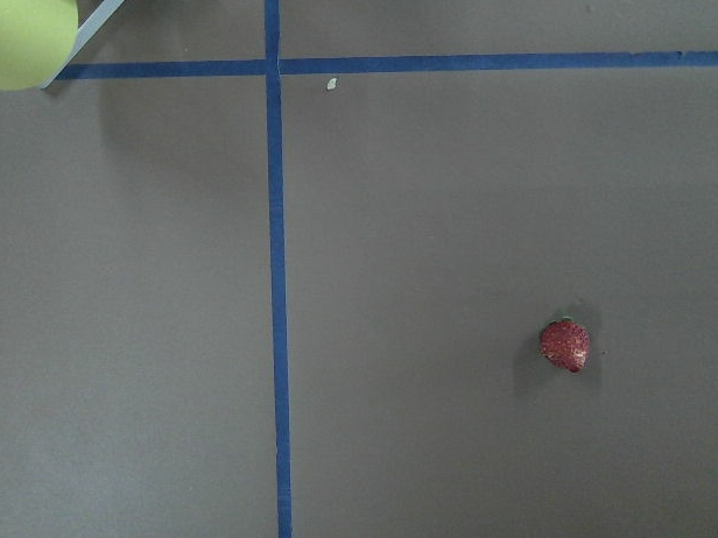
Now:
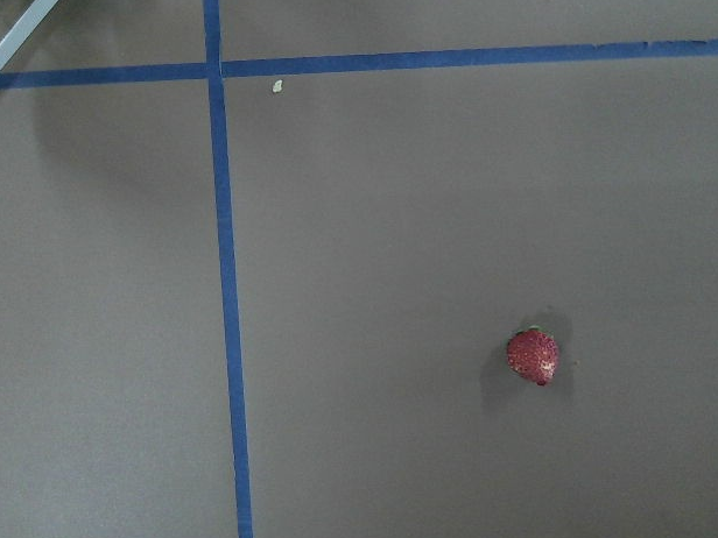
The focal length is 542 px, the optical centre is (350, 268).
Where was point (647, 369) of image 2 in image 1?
[672, 362]
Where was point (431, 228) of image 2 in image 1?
[472, 222]
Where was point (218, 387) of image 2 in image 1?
[264, 367]
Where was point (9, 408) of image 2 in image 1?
[64, 382]
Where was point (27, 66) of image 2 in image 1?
[94, 59]
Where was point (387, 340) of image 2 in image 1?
[426, 327]
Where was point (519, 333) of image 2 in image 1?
[552, 323]
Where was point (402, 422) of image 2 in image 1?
[438, 406]
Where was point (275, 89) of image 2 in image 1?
[329, 86]
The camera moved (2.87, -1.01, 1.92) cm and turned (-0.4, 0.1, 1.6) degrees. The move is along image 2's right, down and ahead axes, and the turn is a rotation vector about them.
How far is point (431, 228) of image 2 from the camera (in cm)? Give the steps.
In image 1: (472, 222)
Lens distortion: small
Without the rotation = (472, 222) rotated by (0.4, -0.1, -1.6) degrees = (470, 215)
Disparity in x = 470 - 431 = 39 px
Pixels from centre = 470 - 350 = 120 px
Depth = (focal length * move right - pixels from centre * move ahead) / disparity = (542 * 2.87 - 120 * 1.92) / 39 = (1555.54 - 230.4) / 39 = 1325.14 / 39 = 34.0 cm
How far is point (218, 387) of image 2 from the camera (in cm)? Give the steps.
In image 1: (264, 367)
Lens distortion: small
Without the rotation = (264, 367) rotated by (0.4, -0.1, -1.6) degrees = (266, 365)
Disparity in x = 266 - 218 = 48 px
Pixels from centre = 266 - 350 = -84 px
Depth = (focal length * move right - pixels from centre * move ahead) / disparity = (542 * 2.87 - (-84) * 1.92) / 48 = (1555.54 - (-161.28)) / 48 = 1716.82 / 48 = 35.8 cm
